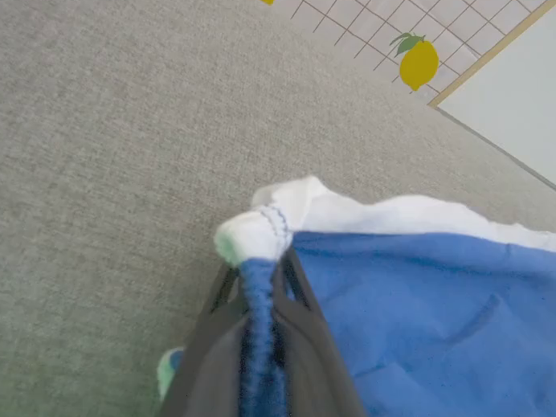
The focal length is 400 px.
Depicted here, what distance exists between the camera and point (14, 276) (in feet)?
0.292

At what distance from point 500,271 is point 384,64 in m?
0.689

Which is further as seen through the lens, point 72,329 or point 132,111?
point 132,111

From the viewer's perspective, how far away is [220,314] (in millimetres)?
84

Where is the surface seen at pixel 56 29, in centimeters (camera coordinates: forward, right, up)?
(13.8, -8.1, 6.6)

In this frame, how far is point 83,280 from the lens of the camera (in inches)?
3.82

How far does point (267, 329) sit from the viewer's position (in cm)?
8.7

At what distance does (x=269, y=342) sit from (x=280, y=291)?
12 millimetres

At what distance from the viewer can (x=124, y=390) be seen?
0.292ft

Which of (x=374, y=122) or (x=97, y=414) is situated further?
(x=374, y=122)

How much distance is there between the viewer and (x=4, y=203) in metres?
0.097

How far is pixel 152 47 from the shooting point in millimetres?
160

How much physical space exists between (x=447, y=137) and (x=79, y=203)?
25.0cm

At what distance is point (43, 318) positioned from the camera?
0.088 meters

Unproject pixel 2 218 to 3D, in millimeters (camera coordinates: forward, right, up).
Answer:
(94, -71, -2)

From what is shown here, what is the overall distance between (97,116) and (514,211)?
256 millimetres

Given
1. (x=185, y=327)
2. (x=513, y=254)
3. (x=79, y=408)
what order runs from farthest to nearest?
1. (x=513, y=254)
2. (x=185, y=327)
3. (x=79, y=408)

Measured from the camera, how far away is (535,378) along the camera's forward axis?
0.154 m

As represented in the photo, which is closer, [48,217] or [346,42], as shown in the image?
[48,217]

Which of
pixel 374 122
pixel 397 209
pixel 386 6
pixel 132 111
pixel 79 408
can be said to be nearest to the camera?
pixel 79 408

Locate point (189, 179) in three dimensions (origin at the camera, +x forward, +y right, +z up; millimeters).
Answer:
(132, -30, 10)

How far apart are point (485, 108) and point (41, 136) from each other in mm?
1151

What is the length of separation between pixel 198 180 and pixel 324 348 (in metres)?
0.079
